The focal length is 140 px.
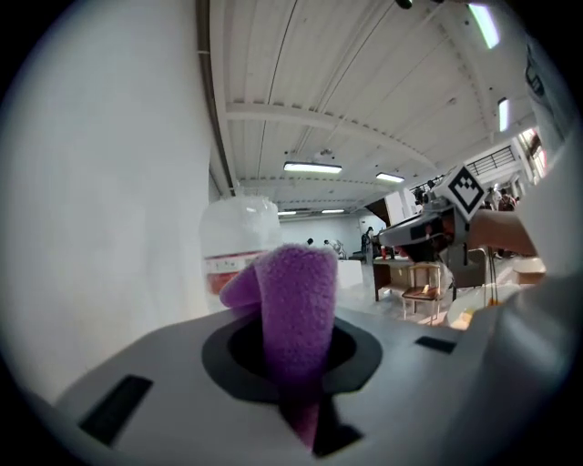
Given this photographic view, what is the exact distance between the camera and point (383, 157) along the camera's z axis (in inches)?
102.62

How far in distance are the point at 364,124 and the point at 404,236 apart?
2.464m

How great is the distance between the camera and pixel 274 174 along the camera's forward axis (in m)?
2.939

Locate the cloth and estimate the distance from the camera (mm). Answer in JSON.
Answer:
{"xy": [296, 309], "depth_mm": 64}

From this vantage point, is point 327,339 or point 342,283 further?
point 342,283

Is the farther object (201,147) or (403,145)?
(403,145)

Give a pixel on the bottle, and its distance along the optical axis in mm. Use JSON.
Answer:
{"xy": [236, 239], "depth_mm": 320}

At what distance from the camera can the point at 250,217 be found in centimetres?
35.2

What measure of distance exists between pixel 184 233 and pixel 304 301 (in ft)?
2.991

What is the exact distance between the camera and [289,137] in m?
1.924

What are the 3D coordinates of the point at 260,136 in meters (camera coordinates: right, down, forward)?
(-0.453, -1.467, 1.810)

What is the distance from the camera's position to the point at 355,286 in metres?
3.031

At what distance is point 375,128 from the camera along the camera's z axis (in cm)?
173.1

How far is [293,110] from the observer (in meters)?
1.356

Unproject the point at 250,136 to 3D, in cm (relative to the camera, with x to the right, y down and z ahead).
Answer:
(-58.2, -145.6, 175.7)

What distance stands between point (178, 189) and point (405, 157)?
13.964 feet

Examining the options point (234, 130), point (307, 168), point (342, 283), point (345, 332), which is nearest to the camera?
point (345, 332)

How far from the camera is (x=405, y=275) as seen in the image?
179.5cm

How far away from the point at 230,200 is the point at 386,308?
248.5 cm
